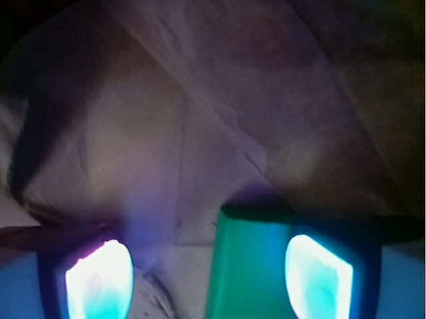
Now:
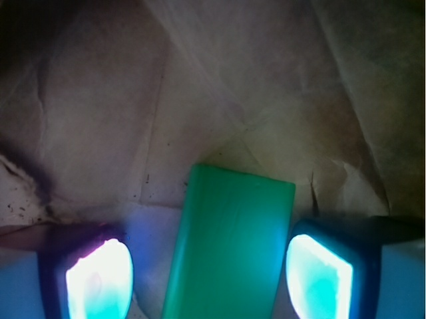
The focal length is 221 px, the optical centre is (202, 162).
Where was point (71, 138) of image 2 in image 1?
[112, 197]
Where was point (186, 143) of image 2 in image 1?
[210, 188]
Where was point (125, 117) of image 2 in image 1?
[154, 173]
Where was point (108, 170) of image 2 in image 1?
[145, 220]
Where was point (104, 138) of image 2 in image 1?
[138, 194]
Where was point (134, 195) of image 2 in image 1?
[169, 239]
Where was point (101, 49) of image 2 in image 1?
[126, 116]
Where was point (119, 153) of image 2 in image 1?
[153, 205]
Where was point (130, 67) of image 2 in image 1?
[154, 128]
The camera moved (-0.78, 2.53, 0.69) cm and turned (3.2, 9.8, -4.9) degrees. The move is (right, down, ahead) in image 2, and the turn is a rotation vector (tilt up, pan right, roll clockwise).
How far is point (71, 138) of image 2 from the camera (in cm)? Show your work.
Same point in image 1: (112, 197)
Lens distortion: small
With the camera's turn undone = (112, 197) rotated by (-3.2, -9.8, 4.9) degrees = (59, 203)
Disparity in y = 203 - 138 = 65 px
Pixels from centre = 203 - 162 = 41 px
Depth = (focal length * move down - pixels from centre * move ahead) / disparity = (221 * 2.53 - 41 * 0.69) / 65 = (559.13 - 28.29) / 65 = 530.84 / 65 = 8.2 cm
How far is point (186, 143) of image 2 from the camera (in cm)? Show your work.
Same point in image 1: (210, 188)
Lens distortion: small
With the camera's turn undone = (210, 188) rotated by (-3.2, -9.8, 4.9) degrees = (169, 200)
Disparity in y = 200 - 143 = 57 px
Pixels from centre = 200 - 162 = 38 px
Depth = (focal length * move down - pixels from centre * move ahead) / disparity = (221 * 2.53 - 38 * 0.69) / 57 = (559.13 - 26.22) / 57 = 532.91 / 57 = 9.3 cm
